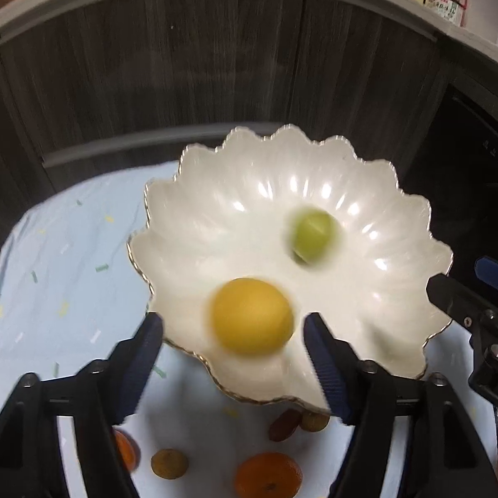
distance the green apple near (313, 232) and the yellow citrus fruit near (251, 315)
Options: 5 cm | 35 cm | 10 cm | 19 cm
10 cm
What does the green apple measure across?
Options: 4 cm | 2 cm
4 cm
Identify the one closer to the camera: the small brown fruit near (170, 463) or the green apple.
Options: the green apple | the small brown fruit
the small brown fruit
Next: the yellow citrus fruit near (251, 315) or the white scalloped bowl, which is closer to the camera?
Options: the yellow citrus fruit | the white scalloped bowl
the yellow citrus fruit
